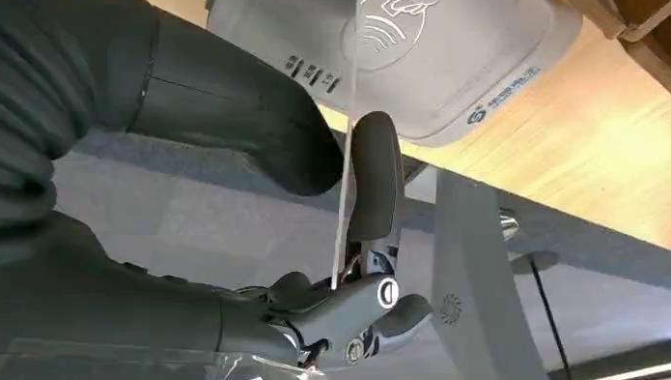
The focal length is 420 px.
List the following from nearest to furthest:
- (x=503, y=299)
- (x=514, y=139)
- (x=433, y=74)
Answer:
(x=433, y=74), (x=514, y=139), (x=503, y=299)

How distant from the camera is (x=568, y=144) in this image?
250 mm

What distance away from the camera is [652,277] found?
2.63 meters

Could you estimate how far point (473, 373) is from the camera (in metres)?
1.09

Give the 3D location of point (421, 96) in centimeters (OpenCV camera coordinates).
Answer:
(3.6, -3.9, 17.5)

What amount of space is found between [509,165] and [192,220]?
1.58 meters

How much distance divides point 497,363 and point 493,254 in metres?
0.34

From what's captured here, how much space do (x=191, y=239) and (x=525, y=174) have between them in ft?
5.61

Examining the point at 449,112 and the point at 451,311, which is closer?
the point at 449,112

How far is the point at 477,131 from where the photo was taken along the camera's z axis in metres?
0.23

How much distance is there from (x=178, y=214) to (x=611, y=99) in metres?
1.61

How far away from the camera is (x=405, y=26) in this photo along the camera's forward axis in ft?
0.49

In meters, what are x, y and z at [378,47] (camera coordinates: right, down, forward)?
(0.016, -0.052, 0.156)

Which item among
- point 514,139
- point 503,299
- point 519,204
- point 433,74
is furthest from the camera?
point 519,204

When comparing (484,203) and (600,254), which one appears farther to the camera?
(600,254)

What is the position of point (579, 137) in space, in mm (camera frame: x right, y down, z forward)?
(145, -31, 245)

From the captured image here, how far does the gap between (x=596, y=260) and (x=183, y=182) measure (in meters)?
2.24

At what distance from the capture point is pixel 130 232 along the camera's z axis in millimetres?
1720

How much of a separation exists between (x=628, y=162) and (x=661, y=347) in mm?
5504

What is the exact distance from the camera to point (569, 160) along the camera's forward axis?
0.860ft

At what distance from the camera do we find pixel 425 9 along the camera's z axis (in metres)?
0.15

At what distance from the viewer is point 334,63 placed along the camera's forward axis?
160 millimetres
